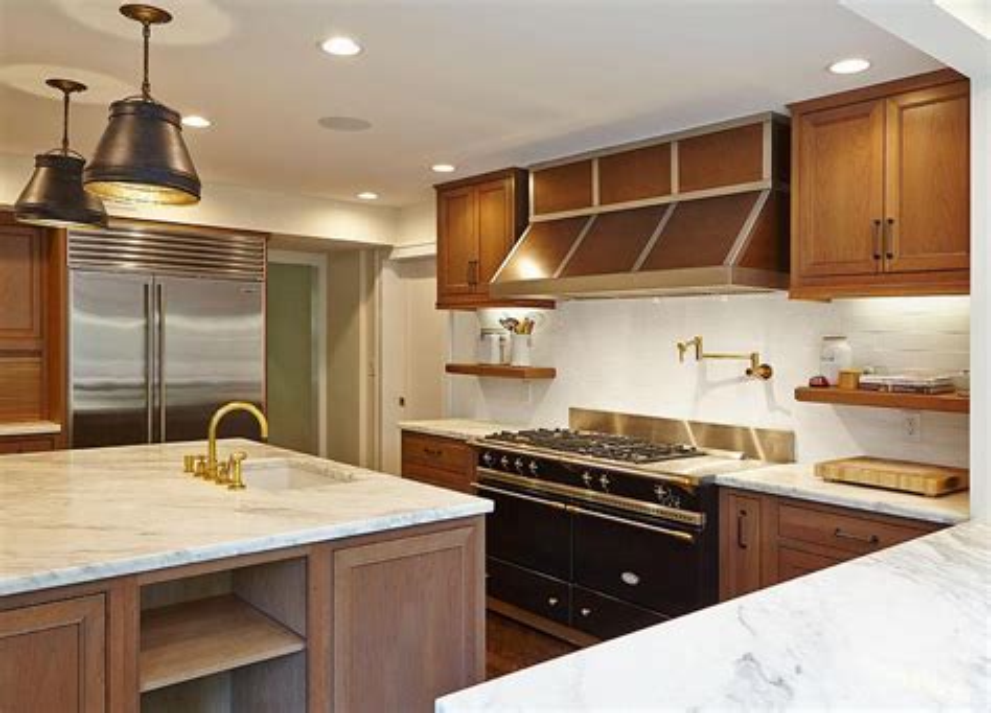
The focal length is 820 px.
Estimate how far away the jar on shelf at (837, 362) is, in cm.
354.9
